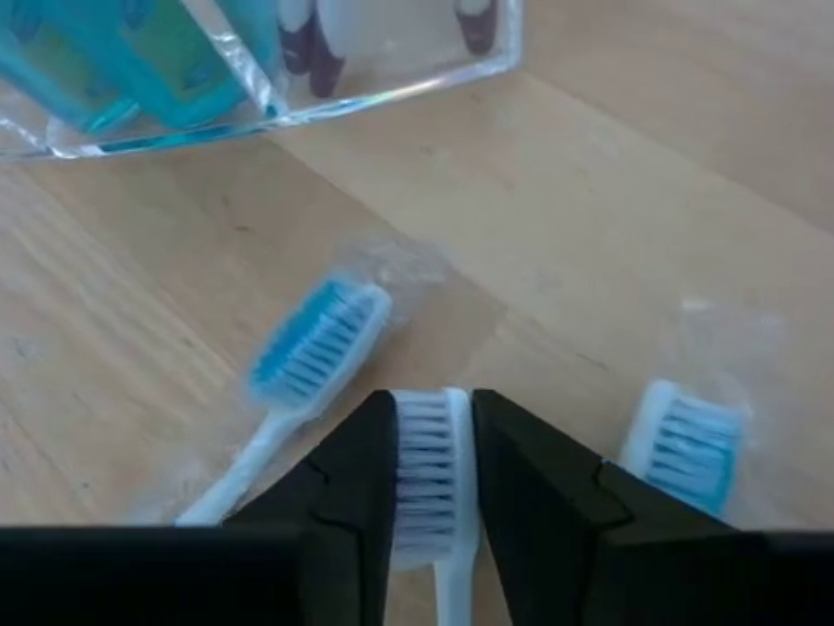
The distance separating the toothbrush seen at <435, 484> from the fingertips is 1.7 centimetres.
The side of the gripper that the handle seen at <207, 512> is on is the left.
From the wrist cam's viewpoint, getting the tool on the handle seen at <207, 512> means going down.
